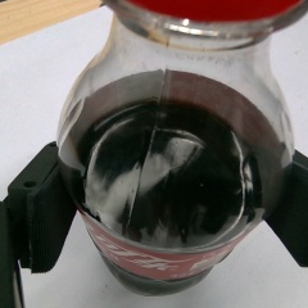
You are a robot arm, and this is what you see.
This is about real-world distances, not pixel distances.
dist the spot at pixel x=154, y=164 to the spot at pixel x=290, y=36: 0.296 meters
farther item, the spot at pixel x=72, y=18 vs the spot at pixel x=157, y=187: the spot at pixel x=72, y=18
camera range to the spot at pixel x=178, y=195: 0.069 meters
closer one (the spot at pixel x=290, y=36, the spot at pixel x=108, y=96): the spot at pixel x=108, y=96
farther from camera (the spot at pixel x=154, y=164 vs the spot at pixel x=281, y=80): the spot at pixel x=281, y=80
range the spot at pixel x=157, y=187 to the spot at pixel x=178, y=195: 0.006 meters
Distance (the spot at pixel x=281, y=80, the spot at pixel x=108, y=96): 0.235 meters
